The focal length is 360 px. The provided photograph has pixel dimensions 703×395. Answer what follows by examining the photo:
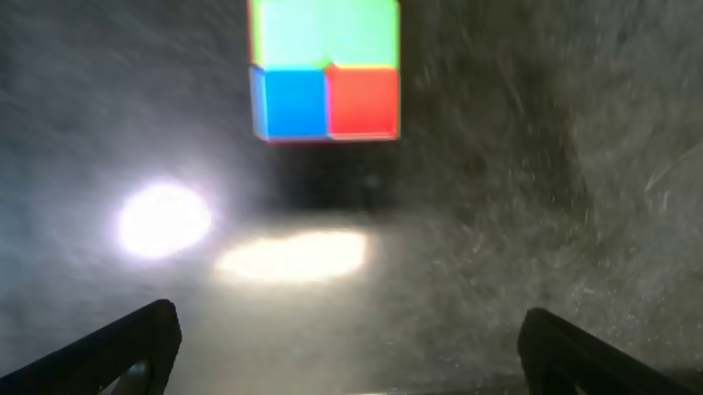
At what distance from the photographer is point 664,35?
192 millimetres

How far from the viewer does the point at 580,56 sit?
7.38 inches

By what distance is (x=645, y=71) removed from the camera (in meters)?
0.19

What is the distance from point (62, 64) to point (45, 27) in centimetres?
1.6

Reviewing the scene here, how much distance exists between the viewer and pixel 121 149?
167 mm

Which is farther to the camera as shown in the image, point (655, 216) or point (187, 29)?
point (655, 216)

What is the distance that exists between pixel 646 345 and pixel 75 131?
13.31 inches

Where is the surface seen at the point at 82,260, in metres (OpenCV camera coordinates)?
(-0.129, 0.029, 0.173)

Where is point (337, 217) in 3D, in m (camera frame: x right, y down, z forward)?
(-0.006, 0.009, 0.185)

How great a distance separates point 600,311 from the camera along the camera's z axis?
21.4cm

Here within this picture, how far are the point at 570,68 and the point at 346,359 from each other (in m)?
0.20

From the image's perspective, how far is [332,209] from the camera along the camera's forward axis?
18.4 centimetres

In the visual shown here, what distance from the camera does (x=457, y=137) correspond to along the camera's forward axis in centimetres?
18.6

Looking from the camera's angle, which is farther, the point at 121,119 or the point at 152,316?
the point at 121,119

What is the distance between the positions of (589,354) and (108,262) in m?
0.20

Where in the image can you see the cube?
(323,71)

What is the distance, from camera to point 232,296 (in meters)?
0.18
